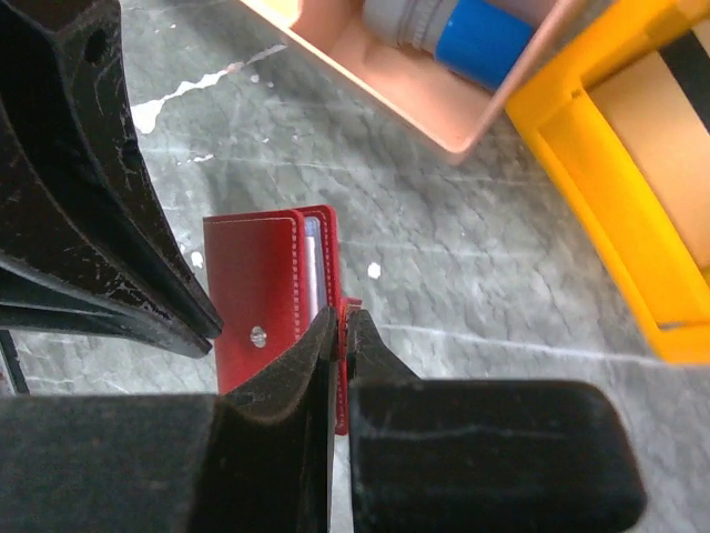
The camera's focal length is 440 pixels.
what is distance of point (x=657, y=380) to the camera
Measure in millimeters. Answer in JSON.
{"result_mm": 195}
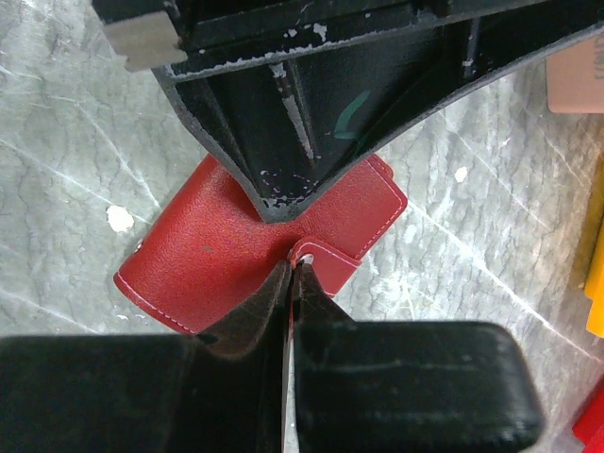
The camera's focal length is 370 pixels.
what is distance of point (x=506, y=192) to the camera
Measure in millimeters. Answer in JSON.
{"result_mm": 200}
